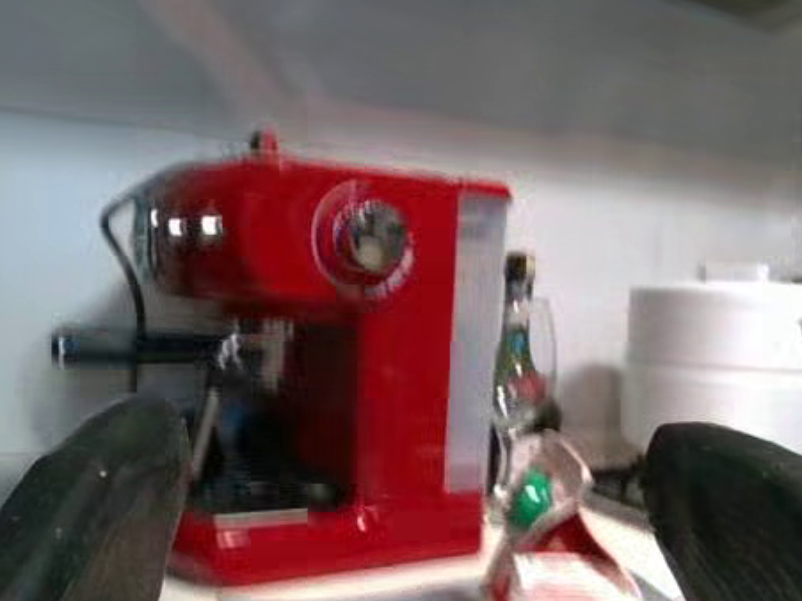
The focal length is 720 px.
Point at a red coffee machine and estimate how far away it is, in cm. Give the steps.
Location: (354, 276)
Opposite edges: (315, 162), (360, 568)
Size in pixels = √((360 − 315)² + (568 − 162)²) = 408 px
Actual size ≈ 27.2 cm
Distance from the camera = focal length × actual size ÷ size in pixels = 720 × 27.2 ÷ 408 = 48.0 cm
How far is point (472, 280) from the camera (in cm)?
52.4
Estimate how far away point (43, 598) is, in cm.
6.0
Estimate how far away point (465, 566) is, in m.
0.52
